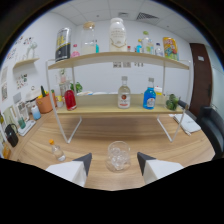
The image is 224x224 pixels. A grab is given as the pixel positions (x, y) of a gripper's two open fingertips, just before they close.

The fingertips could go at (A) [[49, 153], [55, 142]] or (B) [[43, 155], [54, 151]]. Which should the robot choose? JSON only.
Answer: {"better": "A", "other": "finger_hits_object"}

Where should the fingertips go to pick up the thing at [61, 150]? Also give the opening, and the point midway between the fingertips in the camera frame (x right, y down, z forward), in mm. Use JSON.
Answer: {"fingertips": [[49, 149], [60, 145]], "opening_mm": 50, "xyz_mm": [-198, 121, 236]}

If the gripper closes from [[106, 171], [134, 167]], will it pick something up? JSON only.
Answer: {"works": false, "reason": "misses"}

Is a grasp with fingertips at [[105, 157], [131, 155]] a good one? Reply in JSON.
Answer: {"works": true}

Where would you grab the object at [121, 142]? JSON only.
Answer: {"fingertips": [[104, 156], [133, 156]]}

